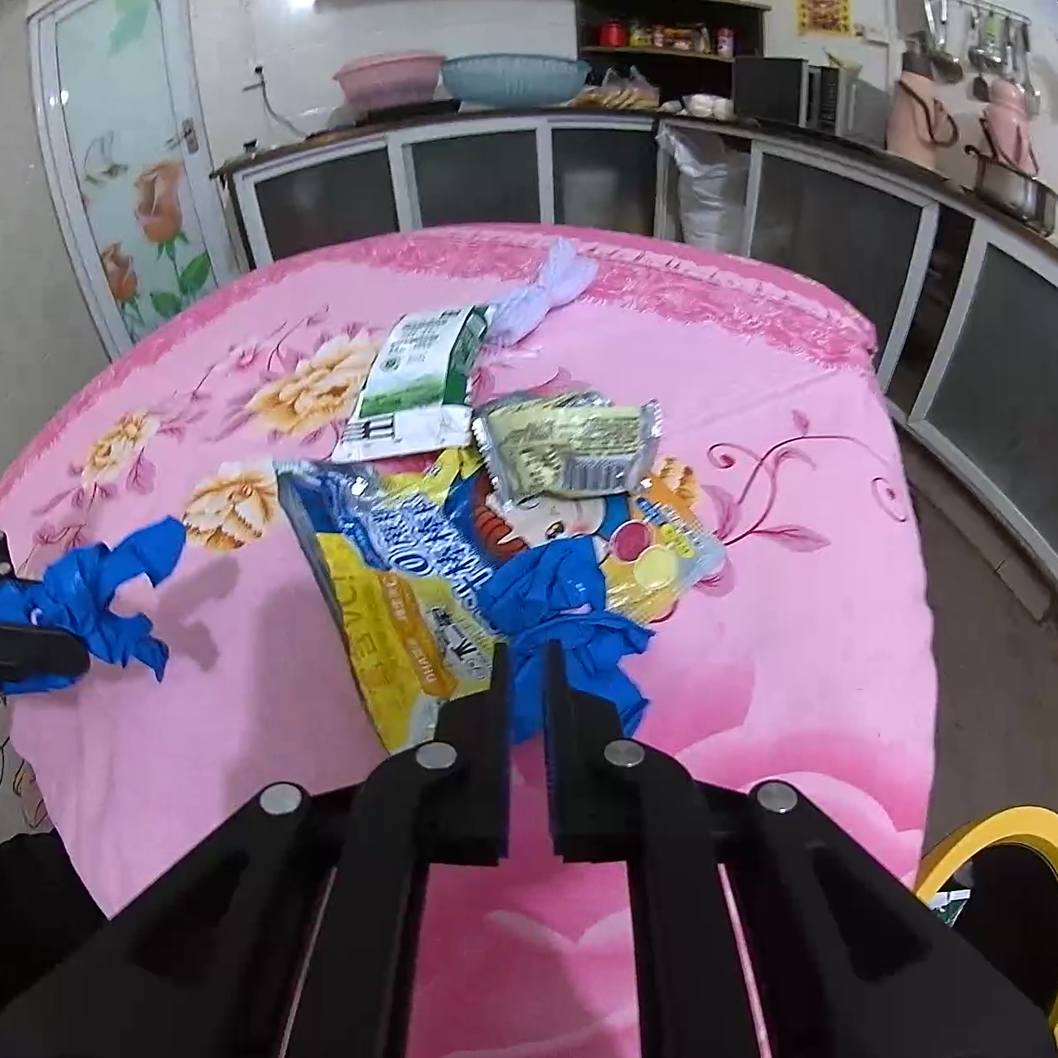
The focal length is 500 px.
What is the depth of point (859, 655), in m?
0.193
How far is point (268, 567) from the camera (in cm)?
23.7
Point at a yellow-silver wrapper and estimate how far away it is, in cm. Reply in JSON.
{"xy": [566, 448], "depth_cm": 23.0}
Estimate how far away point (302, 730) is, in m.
0.180
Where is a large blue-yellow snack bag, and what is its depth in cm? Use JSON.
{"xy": [395, 603], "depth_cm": 19.8}
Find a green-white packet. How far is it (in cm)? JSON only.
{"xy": [419, 383], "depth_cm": 28.8}
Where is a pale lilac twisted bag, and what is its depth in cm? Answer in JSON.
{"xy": [541, 294], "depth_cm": 39.8}
